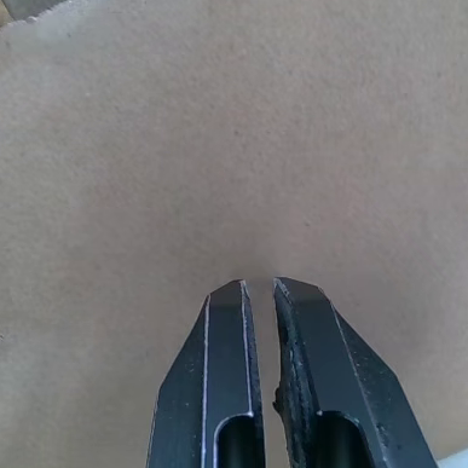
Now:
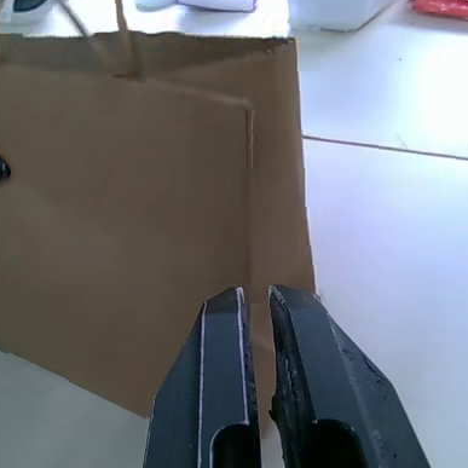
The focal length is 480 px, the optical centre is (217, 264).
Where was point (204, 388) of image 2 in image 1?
on the gripper
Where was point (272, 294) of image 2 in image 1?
on the gripper
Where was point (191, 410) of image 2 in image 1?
on the gripper
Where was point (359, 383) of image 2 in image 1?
on the gripper
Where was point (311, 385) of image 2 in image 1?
on the gripper
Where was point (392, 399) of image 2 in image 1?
on the gripper
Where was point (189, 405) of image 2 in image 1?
on the gripper
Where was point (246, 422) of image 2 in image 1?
on the gripper
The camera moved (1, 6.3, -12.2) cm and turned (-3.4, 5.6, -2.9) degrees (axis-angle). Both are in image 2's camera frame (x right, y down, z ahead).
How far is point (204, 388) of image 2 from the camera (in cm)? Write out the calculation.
In image 1: it moves with the camera, so can't triangulate
Depth by eye: about 6.8 cm
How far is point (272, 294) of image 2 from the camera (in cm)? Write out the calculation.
In image 1: it moves with the camera, so can't triangulate
Depth by eye: about 9.0 cm
